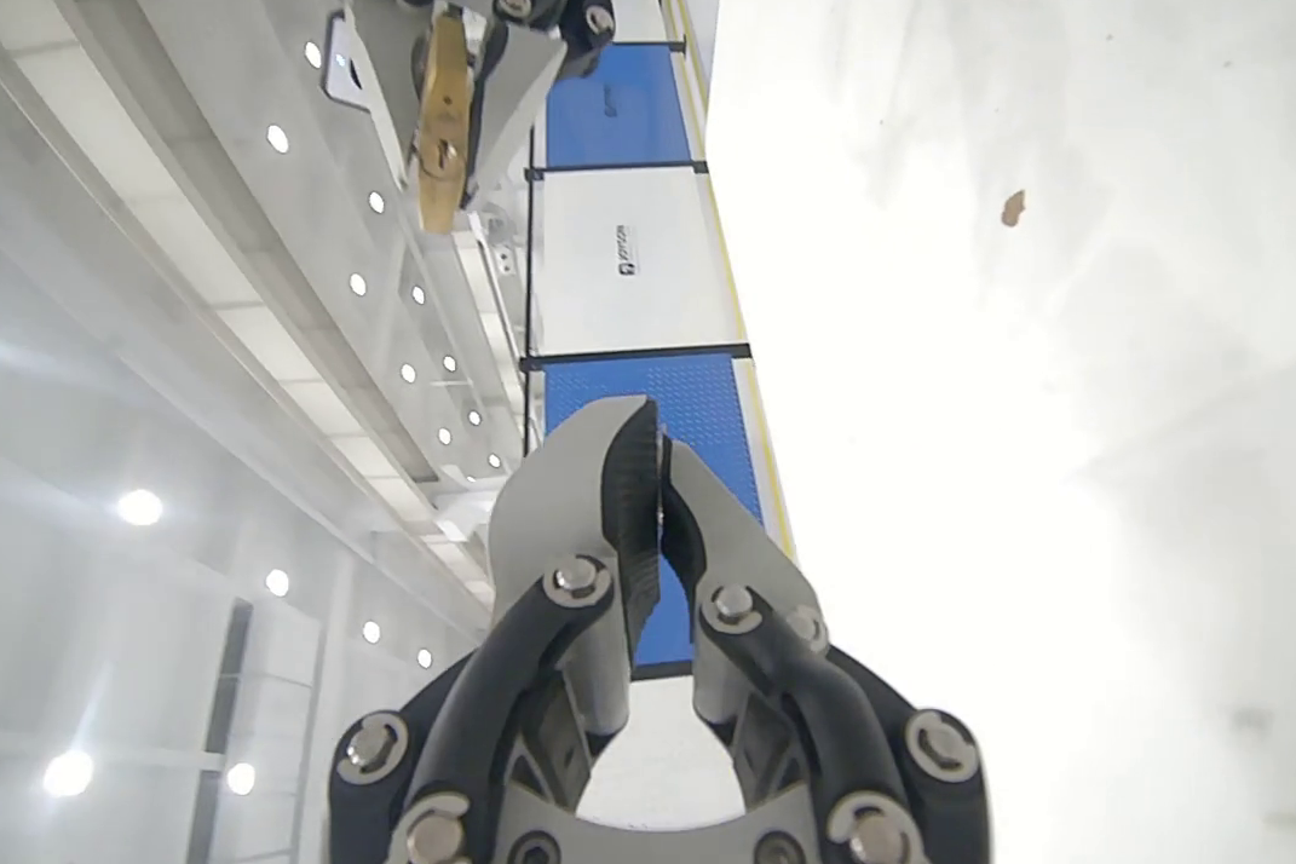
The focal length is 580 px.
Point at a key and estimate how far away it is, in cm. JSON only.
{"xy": [661, 460], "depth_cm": 12.4}
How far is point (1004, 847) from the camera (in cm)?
23.1
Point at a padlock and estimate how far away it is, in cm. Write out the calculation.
Position in the image: (441, 127)
Endpoints: (436, 232), (452, 14)
Apparent size = √((452 − 436)² + (232 − 14)²) = 219 px
Physical size ≈ 5.2 cm
Depth = focal length × physical size / apparent size = 580 × 5.2 / 219 = 13.8 cm
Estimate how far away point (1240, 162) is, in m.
0.130
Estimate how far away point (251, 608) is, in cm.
405.1
